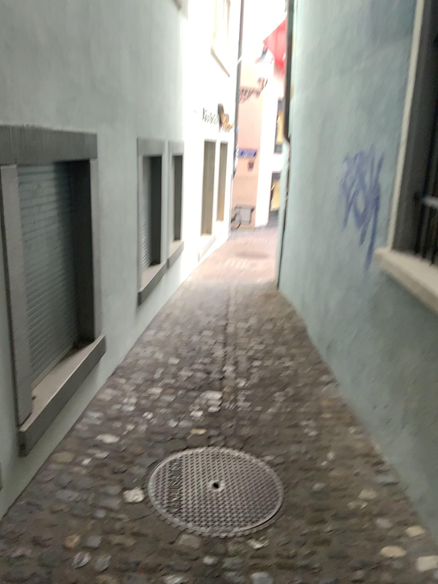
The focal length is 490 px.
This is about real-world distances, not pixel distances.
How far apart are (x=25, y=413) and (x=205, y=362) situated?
2.05 meters

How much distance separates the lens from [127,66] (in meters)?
3.79

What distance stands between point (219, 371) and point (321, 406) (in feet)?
3.01

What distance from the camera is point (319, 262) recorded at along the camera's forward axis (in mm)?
4566

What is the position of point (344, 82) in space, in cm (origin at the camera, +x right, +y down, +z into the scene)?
(103, -166, 395)

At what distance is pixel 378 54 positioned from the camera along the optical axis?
3111mm

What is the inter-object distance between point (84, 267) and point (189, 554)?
182 centimetres

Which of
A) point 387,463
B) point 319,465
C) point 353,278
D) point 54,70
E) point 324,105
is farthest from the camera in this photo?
point 324,105

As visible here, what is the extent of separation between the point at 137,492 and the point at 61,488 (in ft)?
1.20

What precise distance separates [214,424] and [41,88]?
2.15m

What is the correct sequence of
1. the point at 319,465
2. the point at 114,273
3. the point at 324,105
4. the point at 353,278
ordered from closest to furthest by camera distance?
the point at 319,465 → the point at 353,278 → the point at 114,273 → the point at 324,105

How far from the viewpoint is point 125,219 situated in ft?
12.7

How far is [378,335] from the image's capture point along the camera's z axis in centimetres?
290

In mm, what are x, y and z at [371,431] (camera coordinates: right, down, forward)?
(909, 861, 2871)

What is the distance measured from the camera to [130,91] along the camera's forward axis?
3.95m

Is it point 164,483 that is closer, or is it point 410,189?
point 164,483

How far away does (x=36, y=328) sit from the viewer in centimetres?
260

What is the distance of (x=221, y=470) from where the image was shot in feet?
8.54

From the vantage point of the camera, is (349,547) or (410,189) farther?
(410,189)

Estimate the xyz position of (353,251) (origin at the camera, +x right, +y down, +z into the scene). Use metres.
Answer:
(0.98, -0.25, 3.50)

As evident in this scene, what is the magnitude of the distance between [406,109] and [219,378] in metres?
2.29

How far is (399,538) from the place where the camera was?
6.97 ft

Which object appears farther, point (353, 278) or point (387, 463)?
point (353, 278)
